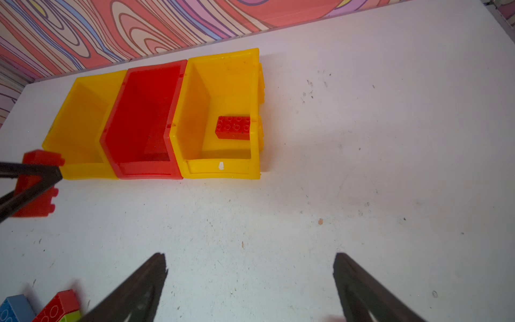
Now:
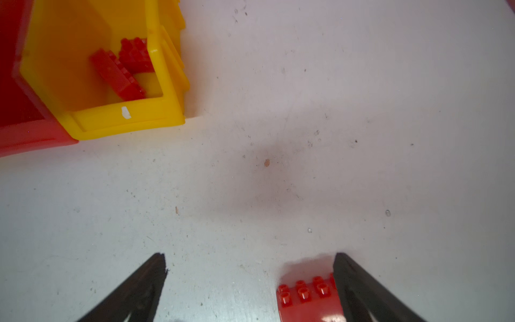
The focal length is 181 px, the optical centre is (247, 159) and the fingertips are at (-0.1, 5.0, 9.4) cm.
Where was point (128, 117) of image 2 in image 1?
[221, 168]
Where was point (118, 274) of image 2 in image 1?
[192, 285]
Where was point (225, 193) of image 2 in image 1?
[283, 240]
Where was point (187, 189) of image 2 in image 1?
[252, 229]
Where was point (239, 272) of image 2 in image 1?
[289, 312]
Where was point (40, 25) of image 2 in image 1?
[182, 106]
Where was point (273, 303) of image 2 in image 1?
out of view
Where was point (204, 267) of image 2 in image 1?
[260, 298]
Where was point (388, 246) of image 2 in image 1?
out of view
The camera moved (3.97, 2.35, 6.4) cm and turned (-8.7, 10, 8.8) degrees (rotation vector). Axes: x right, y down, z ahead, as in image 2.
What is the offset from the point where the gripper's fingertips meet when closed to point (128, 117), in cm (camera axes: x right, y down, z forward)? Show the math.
Match in image 1: (221, 168)
Lens distortion: small
Corrected for the turn = (221, 168) rotated by (8.7, -10, -8.8) degrees = (187, 147)
Shift in x = 187 - 128 = 59 px
Pixels from centre = 187 - 247 = -60 px
Depth = (focal length * move right - pixels from centre * move ahead) / shift = (181 * 3.97 - (-60) * 6.4) / 59 = (718.57 - (-384)) / 59 = 1102.57 / 59 = 18.7 cm
Right of the camera ≈ -12.4 cm
Down from the camera ≈ -4.1 cm
From the fingertips = (right, down, depth) - fingertips = (-12.4, -4.1, 18.7) - (-0.1, 5.0, 9.4) = (-12.3, -9.1, 9.3) cm
Between the fingers? no
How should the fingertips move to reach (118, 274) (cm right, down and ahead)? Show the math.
Match in image 1: (192, 285)
Lens distortion: small
Corrected for the turn = (192, 285) rotated by (8.7, -10, -8.8) degrees = (180, 262)
Shift in x = 180 - 118 = 62 px
Pixels from centre = 180 - 247 = -67 px
Depth = (focal length * move right - pixels from centre * move ahead) / shift = (181 * 3.97 - (-67) * 6.4) / 62 = (718.57 - (-428.8)) / 62 = 1147.37 / 62 = 18.5 cm
Right of the camera ≈ -13.3 cm
Down from the camera ≈ 11.0 cm
From the fingertips = (right, down, depth) - fingertips = (-13.3, 11.0, 18.5) - (-0.1, 5.0, 9.4) = (-13.2, 6.0, 9.1) cm
Between the fingers? no
